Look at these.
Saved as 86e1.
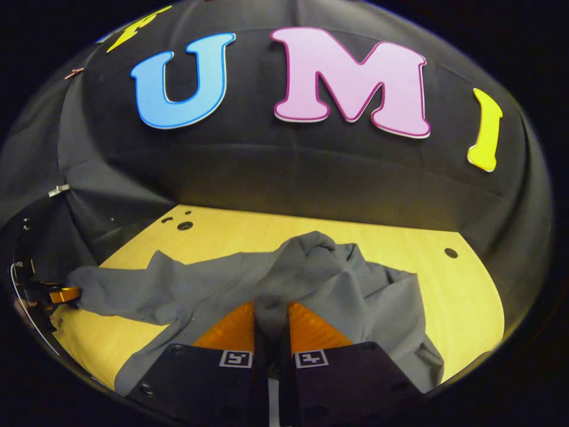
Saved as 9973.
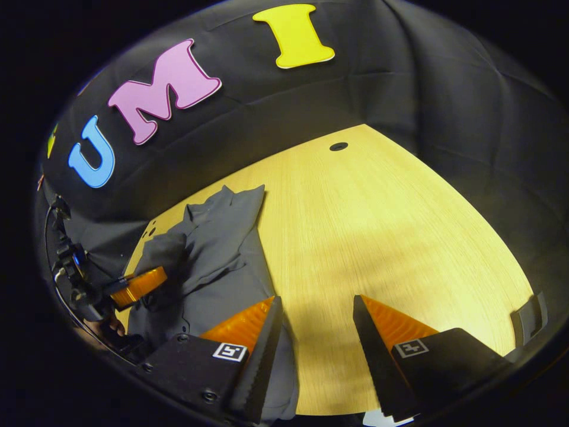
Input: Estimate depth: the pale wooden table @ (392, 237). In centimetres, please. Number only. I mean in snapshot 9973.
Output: 21.6
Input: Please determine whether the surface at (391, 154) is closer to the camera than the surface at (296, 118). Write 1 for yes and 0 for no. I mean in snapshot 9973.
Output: 1
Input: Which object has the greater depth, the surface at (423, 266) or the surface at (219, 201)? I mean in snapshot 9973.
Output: surface at (219, 201)
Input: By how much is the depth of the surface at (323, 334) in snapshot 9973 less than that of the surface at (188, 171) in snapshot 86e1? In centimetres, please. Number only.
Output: 33.4
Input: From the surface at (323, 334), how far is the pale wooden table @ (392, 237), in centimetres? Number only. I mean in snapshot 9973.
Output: 16.3
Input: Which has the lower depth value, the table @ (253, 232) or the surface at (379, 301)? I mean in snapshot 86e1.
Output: surface at (379, 301)
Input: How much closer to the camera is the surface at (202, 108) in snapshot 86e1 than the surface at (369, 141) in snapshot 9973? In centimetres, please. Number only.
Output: 8.9
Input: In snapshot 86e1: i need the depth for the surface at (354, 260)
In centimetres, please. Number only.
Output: 38.6
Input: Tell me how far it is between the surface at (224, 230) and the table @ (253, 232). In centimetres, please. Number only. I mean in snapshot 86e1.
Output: 8.8
